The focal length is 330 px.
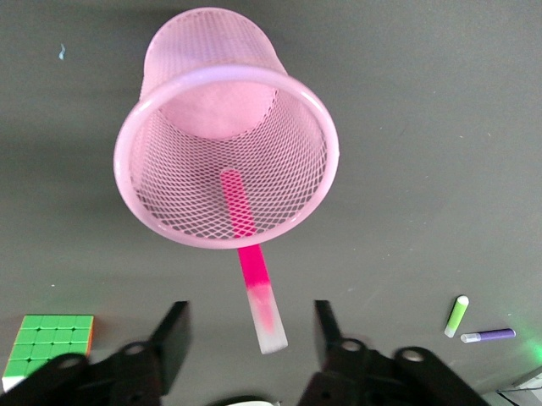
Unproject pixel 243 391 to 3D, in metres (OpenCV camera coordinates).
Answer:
(-0.054, 0.334, 0.590)

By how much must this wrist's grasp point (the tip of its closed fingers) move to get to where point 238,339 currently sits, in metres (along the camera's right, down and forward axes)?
(-0.038, 0.120, 0.283)

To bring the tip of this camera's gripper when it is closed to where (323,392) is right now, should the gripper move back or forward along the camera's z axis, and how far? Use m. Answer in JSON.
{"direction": "back", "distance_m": 0.080}

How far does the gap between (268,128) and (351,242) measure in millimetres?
181

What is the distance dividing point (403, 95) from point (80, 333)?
36.7 centimetres

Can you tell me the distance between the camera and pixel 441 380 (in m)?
0.09

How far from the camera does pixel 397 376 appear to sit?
0.335ft

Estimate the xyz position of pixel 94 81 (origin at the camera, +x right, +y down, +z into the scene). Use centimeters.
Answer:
(-10.4, -7.3, 19.0)

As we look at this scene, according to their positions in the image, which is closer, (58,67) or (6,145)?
(58,67)

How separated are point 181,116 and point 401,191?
0.690 feet

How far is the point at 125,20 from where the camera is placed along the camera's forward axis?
0.566ft

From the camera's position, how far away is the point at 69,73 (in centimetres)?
18.4

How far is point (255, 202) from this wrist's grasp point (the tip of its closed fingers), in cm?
6.6

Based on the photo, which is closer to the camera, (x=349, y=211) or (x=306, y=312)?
(x=349, y=211)

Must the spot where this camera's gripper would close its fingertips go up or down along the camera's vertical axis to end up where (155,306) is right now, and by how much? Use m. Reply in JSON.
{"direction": "down", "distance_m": 0.047}

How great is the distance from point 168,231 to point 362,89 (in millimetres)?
164

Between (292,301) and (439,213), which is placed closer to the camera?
(439,213)

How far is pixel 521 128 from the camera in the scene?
285 millimetres

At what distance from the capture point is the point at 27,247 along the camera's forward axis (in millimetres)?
263

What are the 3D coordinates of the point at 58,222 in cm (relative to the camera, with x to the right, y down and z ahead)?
(-16.8, 1.3, 25.3)

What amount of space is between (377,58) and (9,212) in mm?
282

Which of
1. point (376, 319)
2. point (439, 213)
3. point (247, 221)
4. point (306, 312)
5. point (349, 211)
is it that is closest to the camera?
point (247, 221)

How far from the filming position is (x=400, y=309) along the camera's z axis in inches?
19.16

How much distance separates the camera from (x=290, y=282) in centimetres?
37.6

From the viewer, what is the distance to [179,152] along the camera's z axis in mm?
194

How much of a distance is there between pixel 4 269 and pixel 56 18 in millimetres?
218

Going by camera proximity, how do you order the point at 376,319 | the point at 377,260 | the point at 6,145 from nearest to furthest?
the point at 6,145
the point at 377,260
the point at 376,319
